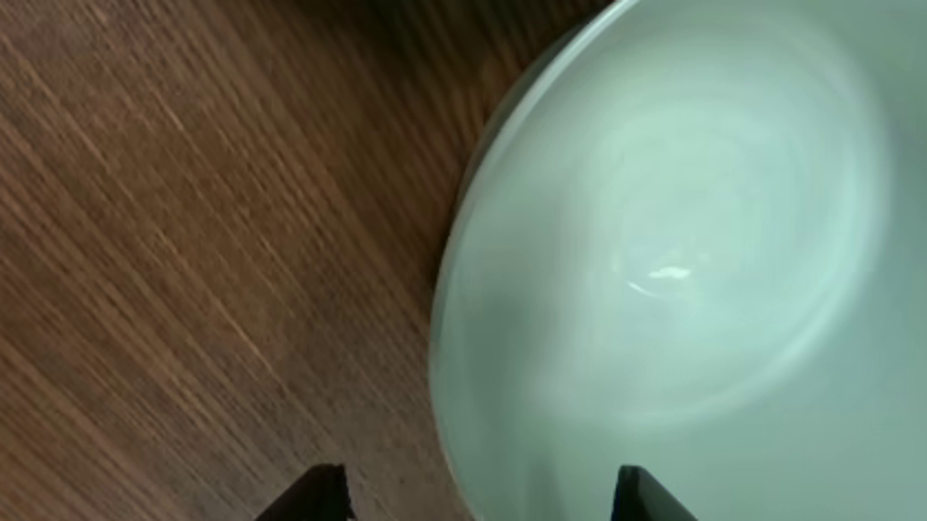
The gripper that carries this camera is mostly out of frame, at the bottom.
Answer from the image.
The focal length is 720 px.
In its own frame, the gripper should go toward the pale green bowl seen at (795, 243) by 7 cm to the right and 1 cm up.
